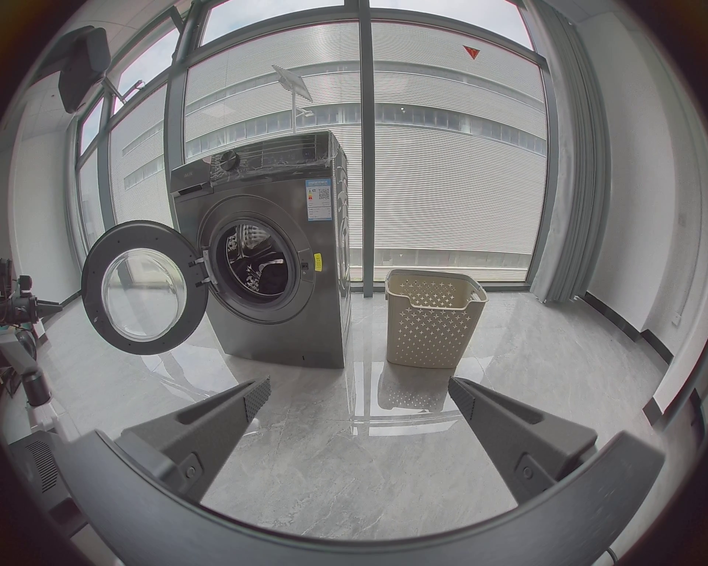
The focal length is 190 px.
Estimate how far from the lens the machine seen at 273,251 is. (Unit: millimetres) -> 622 millimetres from the camera.
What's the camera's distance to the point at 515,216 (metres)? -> The camera is 1.138 metres from the point at 515,216.
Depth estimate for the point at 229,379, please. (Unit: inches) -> Around 26.6 inches.
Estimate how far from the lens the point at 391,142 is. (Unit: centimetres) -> Around 97.4 centimetres.
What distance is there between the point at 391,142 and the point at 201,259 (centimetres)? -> Around 114.5 centimetres, point to point.
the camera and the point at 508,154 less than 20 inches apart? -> no
